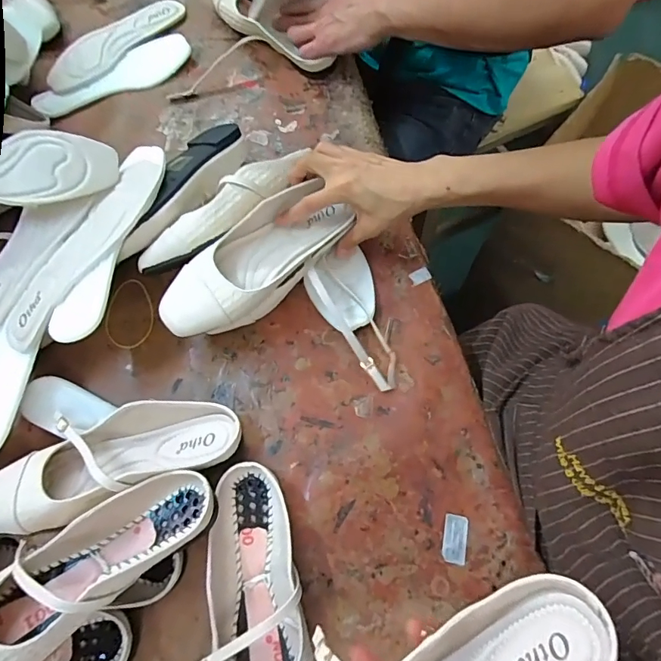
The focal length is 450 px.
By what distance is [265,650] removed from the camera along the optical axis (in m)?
0.384

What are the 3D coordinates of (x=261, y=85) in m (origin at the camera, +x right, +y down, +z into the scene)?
(-0.096, -0.340, 0.628)

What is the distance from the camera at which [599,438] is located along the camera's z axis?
25.0 centimetres

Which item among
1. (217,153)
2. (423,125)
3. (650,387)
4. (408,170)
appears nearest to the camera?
(650,387)

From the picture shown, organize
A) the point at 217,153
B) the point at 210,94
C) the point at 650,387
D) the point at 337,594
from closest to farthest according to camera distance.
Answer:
1. the point at 650,387
2. the point at 337,594
3. the point at 217,153
4. the point at 210,94

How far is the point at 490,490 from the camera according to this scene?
0.422 metres

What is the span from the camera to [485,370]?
464 mm

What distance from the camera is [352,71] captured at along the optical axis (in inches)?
24.45

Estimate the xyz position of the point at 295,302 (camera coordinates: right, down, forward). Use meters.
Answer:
(-0.039, -0.032, 0.503)

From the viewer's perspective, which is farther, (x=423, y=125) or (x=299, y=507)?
(x=423, y=125)

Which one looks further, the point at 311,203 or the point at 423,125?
the point at 423,125

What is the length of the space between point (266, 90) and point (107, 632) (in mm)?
644

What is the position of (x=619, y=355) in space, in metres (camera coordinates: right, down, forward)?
(0.152, 0.013, 0.238)

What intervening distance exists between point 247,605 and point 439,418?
24.3cm

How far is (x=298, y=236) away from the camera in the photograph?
0.484 metres

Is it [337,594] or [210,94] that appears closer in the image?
[337,594]

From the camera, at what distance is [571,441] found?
0.896 feet

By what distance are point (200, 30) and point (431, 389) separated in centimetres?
63.4

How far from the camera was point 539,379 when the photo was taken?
42.3 cm

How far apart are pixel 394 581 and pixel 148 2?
863 millimetres

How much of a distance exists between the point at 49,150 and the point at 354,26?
1.236 ft

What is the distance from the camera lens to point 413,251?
51.6 cm

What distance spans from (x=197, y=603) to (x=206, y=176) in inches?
17.00
